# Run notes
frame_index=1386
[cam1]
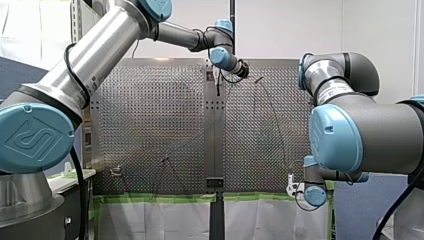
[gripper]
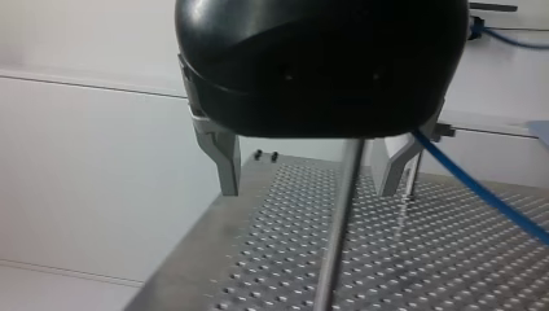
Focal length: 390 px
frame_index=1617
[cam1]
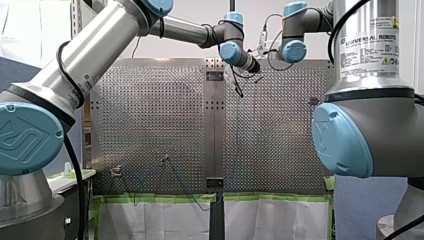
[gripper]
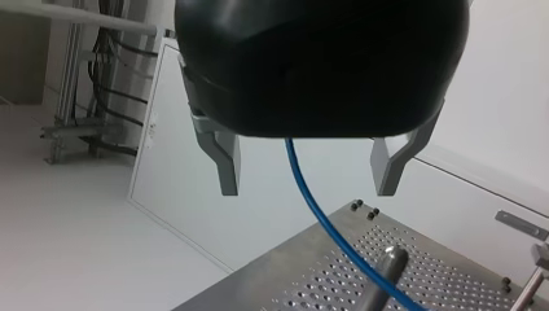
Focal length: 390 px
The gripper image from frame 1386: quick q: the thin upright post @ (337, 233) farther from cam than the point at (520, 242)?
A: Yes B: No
B: No
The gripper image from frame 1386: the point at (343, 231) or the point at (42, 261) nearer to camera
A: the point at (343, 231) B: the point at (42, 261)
A: the point at (343, 231)
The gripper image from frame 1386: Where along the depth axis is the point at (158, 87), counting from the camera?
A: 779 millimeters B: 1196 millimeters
B: 1196 millimeters
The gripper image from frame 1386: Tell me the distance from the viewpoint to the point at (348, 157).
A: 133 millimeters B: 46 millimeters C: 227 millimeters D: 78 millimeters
C: 227 millimeters
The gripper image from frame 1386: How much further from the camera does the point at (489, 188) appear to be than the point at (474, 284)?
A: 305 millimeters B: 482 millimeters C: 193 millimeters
A: 305 millimeters
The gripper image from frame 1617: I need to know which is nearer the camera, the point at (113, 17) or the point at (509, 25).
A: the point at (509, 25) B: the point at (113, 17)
A: the point at (509, 25)
